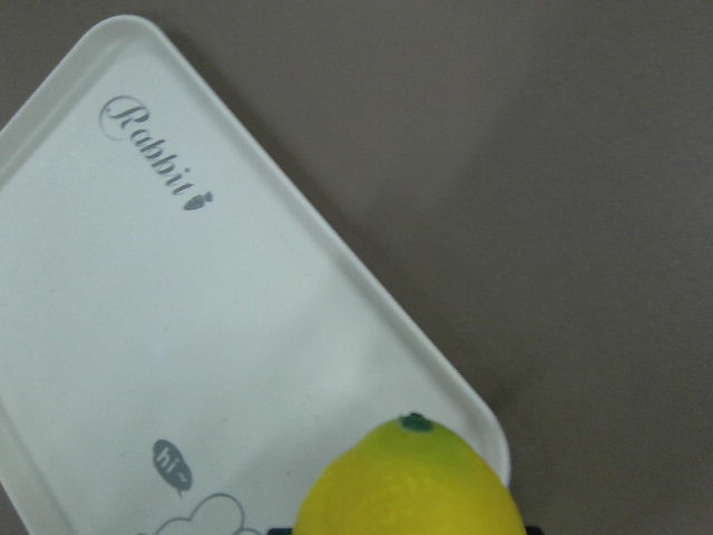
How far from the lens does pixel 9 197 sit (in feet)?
0.975

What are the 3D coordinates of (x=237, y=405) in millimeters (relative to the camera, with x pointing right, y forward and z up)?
(-58, 248, -67)

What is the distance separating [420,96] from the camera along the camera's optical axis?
237 mm

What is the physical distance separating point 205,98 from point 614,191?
19.6 centimetres

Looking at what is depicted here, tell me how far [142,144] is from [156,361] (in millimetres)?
115

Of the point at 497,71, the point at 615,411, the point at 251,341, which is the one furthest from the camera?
the point at 251,341

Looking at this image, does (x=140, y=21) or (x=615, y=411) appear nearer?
(x=615, y=411)

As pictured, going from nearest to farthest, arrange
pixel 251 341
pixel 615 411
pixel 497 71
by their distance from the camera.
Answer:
pixel 615 411 < pixel 497 71 < pixel 251 341

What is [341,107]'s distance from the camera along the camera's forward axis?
0.246 meters

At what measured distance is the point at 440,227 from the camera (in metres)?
0.229

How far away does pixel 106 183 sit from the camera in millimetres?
279

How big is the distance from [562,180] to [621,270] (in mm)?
44

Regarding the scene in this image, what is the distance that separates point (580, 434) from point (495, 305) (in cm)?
6.1

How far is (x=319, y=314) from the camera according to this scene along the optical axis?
0.787ft

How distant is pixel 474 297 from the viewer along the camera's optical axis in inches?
8.79

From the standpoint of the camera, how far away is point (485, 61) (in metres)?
0.229

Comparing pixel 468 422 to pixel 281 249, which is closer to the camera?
pixel 468 422

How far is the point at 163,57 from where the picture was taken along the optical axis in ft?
0.896

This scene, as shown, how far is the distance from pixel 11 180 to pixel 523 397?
0.987ft

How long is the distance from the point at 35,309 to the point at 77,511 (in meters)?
0.110

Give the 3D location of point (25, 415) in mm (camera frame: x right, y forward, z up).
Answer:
(-183, 282, -82)

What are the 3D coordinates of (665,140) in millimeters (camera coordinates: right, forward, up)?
(124, 207, 50)
